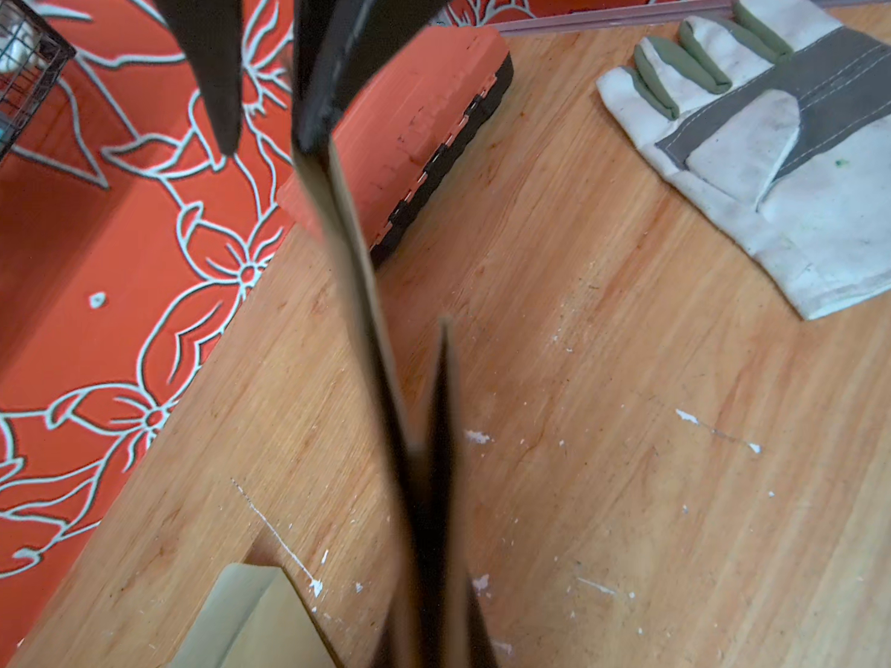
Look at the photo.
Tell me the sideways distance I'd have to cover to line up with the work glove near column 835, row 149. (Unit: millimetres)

It's 223 millimetres to the right.

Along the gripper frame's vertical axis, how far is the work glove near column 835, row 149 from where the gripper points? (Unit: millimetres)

Move the gripper 70 millimetres up.

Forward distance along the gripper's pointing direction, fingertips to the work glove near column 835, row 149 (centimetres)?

Close to 18.0 centimetres.

